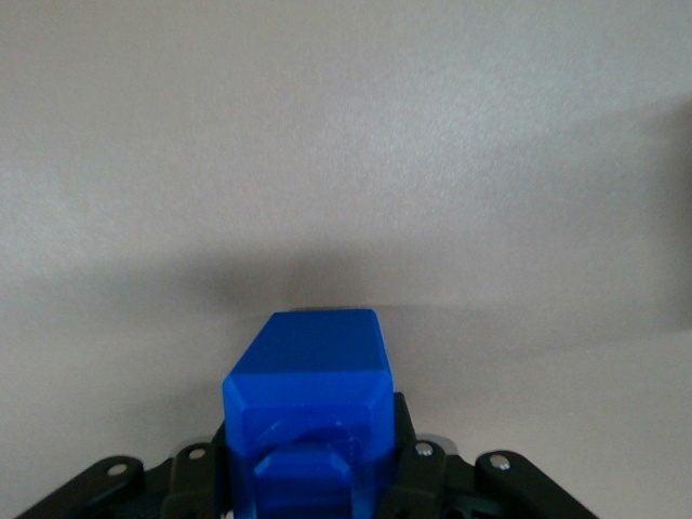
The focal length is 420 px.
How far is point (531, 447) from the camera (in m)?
0.188
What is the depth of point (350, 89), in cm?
17.1
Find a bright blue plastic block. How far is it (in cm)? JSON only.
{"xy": [308, 394], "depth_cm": 11.0}
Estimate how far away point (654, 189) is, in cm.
17.5
